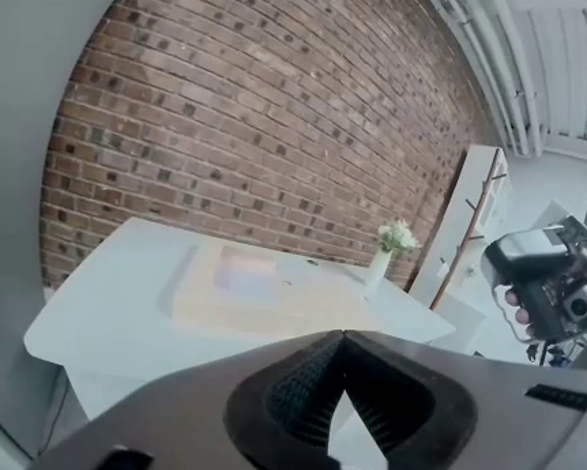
direct distance the spot at pixel (324, 311)–the paper at (247, 275): 24.2cm.
lens-to-spot at pixel (191, 64) distance: 56.7cm.
measured depth of the paper at (247, 275): 60.4cm.
dist the spot at pixel (448, 139) to the spot at pixel (191, 64): 156.0cm.
nearer to lens (the spot at pixel (448, 139) / the spot at pixel (324, 311)): The spot at pixel (324, 311).
